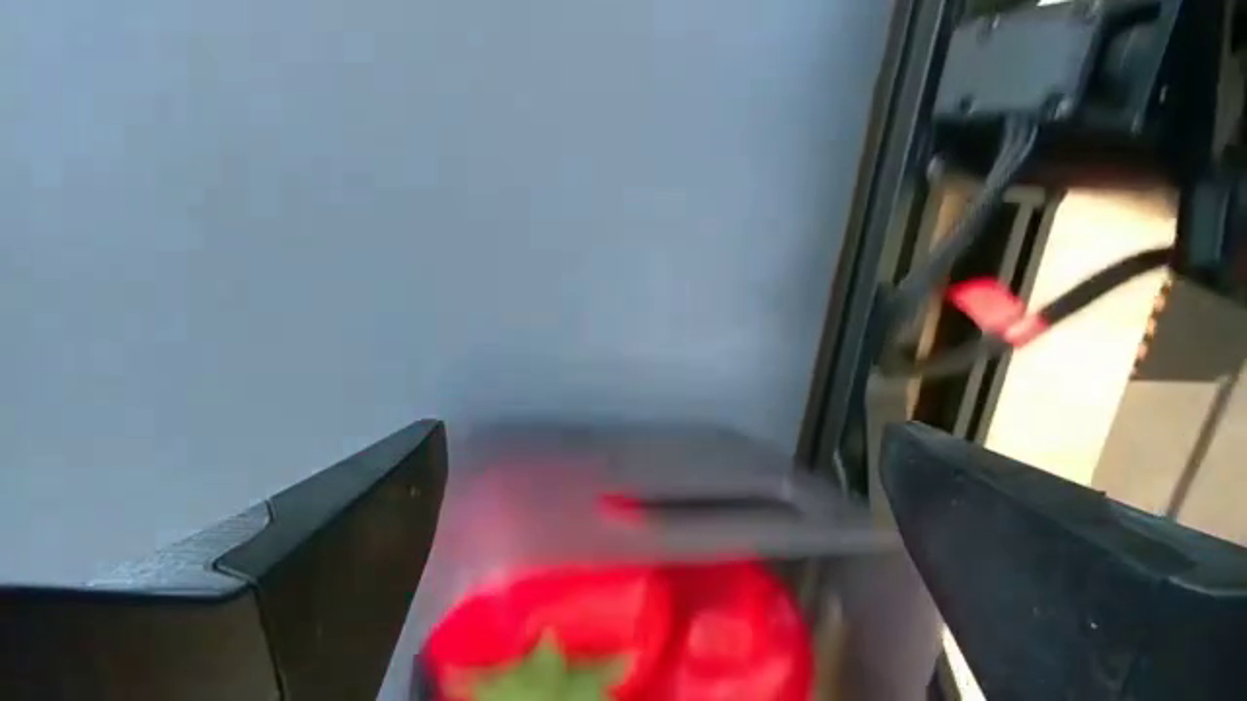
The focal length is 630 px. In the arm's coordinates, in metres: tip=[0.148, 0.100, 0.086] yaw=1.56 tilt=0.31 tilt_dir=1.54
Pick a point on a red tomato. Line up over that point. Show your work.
Red tomato: at (737, 659)
Going straight down, the gripper lands at: (565, 301)
Offset right in the image ~ 0.031 m
Offset up in the image ~ -0.088 m
Image right, in the arm's axes = (cos(yaw), sin(yaw)) = (cos(1.56), sin(1.56)) = (0.011, 1.000)
Image up, in the arm's axes = (-sin(yaw), cos(yaw)) = (-1.000, 0.011)
Move = offset right * image right + offset up * image up = 0.031 * (0.011, 1.000) + (-0.088) * (-1.000, 0.011) = (0.088, 0.030) m
Goal = tip + move = (0.148, 0.100) + (0.088, 0.030) = (0.236, 0.130) m
Length of the move = sqrt(0.088**2 + 0.030**2) = 0.093 m
Already lined up (within 0.02 m)? 0.093 >= 0.02, so no
